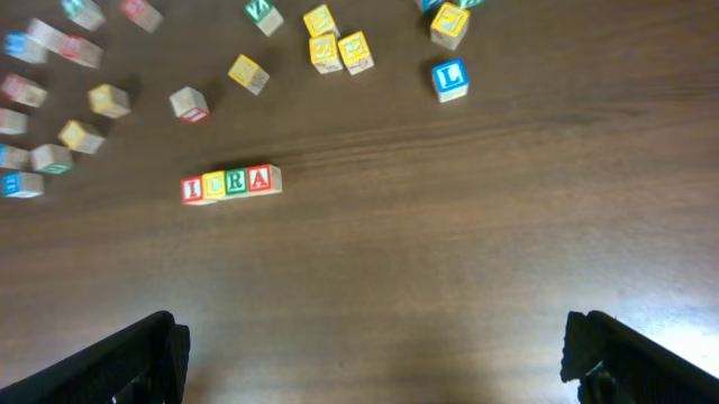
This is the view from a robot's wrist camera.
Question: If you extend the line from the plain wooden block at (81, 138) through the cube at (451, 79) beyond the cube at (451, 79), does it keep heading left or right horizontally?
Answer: right

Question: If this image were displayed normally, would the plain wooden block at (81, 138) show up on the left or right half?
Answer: left

